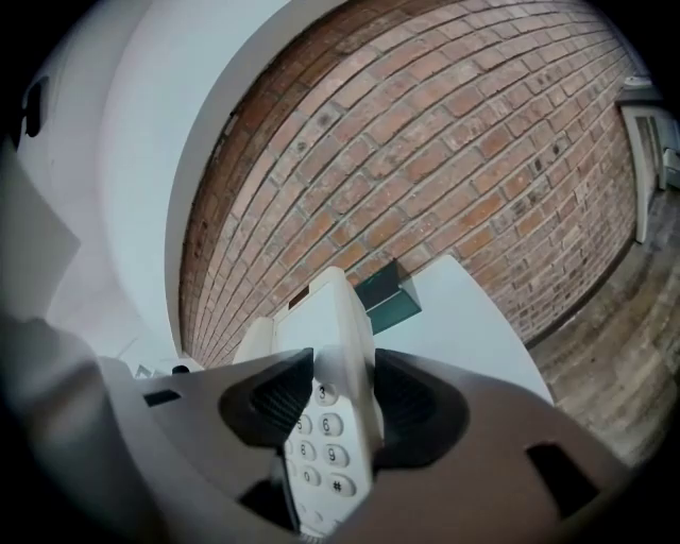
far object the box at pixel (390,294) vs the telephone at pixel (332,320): The box.
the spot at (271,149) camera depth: 34.6cm.
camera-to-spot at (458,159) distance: 27.3cm.
